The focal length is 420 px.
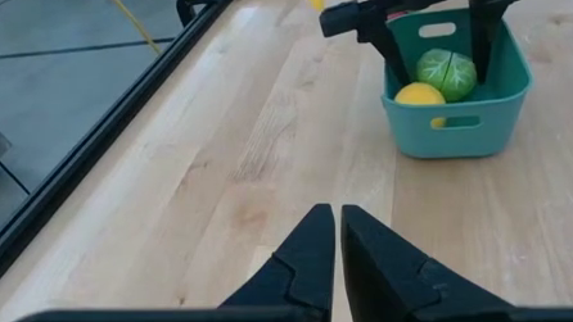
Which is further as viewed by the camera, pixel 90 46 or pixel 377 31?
pixel 90 46

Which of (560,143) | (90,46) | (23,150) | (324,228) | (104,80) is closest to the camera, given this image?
(324,228)

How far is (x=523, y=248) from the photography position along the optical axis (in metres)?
0.253

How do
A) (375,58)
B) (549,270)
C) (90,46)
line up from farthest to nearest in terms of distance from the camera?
(90,46) → (375,58) → (549,270)

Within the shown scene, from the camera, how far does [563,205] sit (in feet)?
0.880

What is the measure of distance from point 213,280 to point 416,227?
0.476ft

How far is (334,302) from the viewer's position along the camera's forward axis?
0.257 m

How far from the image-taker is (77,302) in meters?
0.305

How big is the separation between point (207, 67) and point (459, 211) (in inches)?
15.10

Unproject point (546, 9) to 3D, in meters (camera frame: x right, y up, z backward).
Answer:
(0.302, 0.176, -0.464)

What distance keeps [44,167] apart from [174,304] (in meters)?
2.211

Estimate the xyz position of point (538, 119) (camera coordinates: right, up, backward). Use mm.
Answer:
(209, 34, -334)

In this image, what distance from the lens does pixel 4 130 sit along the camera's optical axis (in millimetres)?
2592

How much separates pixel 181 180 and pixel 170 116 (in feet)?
0.398

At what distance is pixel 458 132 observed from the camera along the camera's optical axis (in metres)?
0.297

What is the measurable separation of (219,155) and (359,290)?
0.324 meters

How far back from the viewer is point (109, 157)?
1.444 feet

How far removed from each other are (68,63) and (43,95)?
476 millimetres

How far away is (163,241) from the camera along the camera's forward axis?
0.330 meters

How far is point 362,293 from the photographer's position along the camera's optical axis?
8.3 centimetres

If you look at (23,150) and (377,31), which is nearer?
(377,31)

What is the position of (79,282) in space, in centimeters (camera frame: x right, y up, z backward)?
(-15.6, -9.2, -31.8)

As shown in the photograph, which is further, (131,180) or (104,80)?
(104,80)
